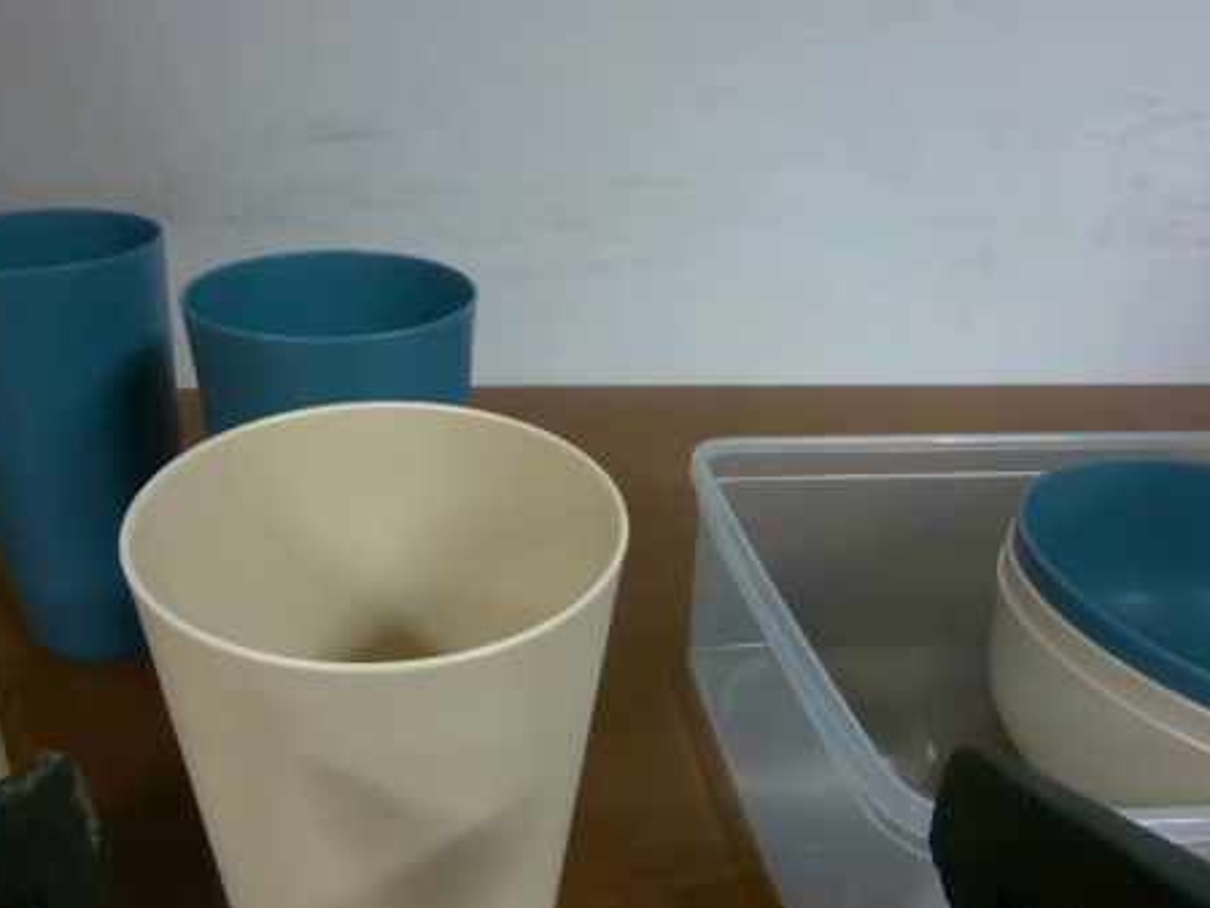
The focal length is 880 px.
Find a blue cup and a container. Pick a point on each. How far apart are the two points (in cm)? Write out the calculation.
Blue cup: pixel (33, 295), depth ≈ 28.0 cm
Container: pixel (850, 524), depth ≈ 35.8 cm
Difference across the image ≈ 30.1 cm
Depth difference = 35.8 − 28.0 = 7.8 cm
Straight-line distance = √(difference across the image² + depth difference²) = √(30.1² + 7.8²) = 31.1 cm
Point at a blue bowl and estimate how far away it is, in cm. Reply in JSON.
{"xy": [1208, 564], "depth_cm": 36.0}
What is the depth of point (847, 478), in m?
0.348
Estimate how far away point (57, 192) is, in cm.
55.2
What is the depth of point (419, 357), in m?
0.253
